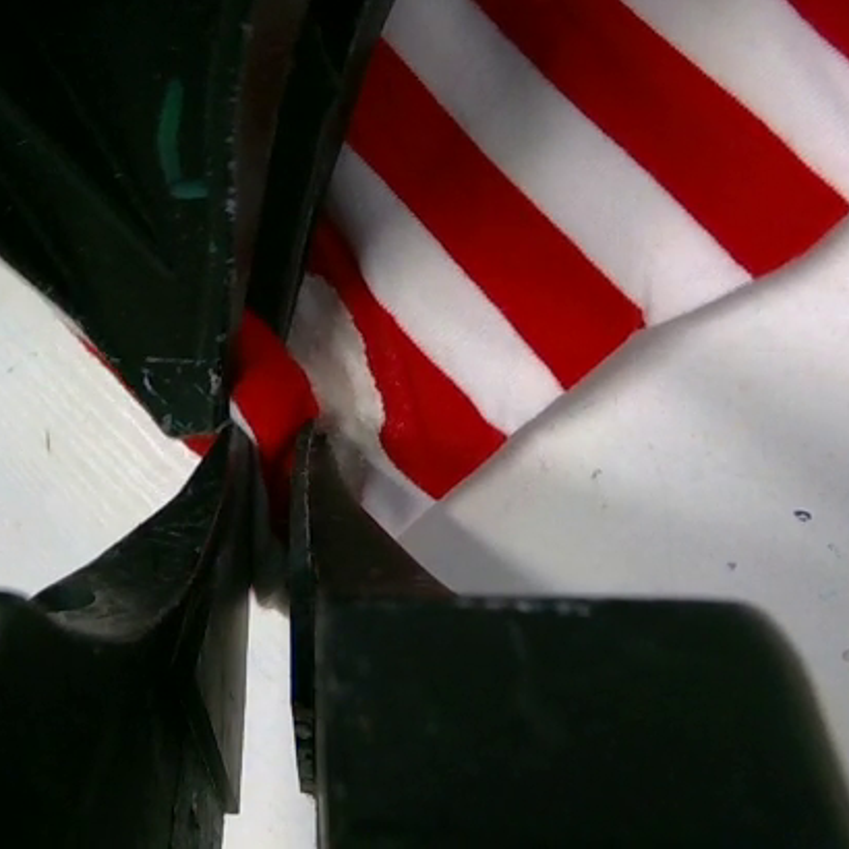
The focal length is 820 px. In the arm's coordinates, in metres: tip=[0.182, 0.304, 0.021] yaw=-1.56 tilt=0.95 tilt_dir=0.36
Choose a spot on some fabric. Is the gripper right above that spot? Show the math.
Fabric: pixel (653, 67)
Spot straight below the gripper: (306, 441)
Error right in the picture ≈ 0.064 m
Error up in the picture ≈ 0.062 m
Picture right, in the arm's axes = (cos(yaw), sin(yaw)) = (cos(-1.56), sin(-1.56)) = (0.011, -1.000)
Picture up, in the arm's axes = (-sin(yaw), cos(yaw)) = (1.000, 0.011)
Move = error right * picture right + error up * picture up = 0.064 * (0.011, -1.000) + 0.062 * (1.000, 0.011) = (0.063, -0.063) m
New position = tip + move = (0.182, 0.304) + (0.063, -0.063) = (0.245, 0.241) m
Length of the move = sqrt(0.063^2 + (-0.063)^2) = 0.089 m
Lined up (within 0.02 m)? 0.089 >= 0.02, so no
